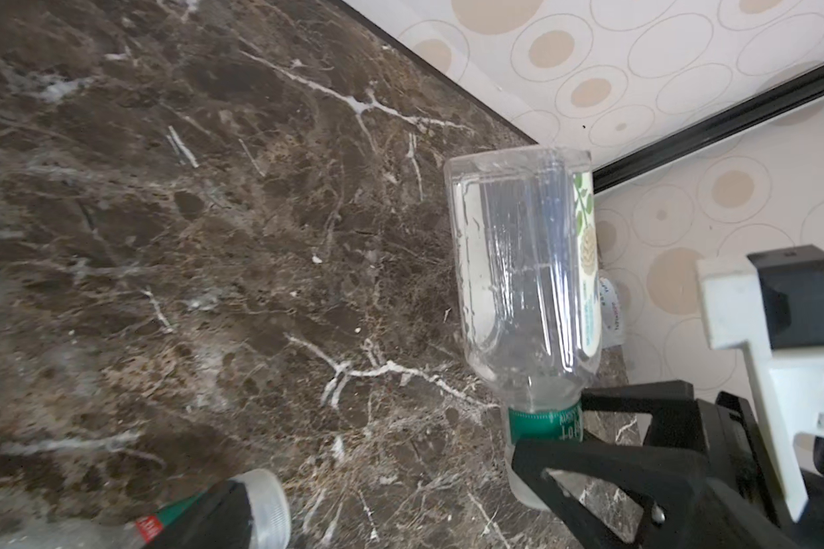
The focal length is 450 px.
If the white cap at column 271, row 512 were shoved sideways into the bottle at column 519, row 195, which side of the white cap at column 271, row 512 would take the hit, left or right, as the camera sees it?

right

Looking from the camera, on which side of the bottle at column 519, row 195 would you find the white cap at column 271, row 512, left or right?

left

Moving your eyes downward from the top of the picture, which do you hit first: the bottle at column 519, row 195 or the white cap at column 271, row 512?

the bottle

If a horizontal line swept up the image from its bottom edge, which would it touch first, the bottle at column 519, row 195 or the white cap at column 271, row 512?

the white cap

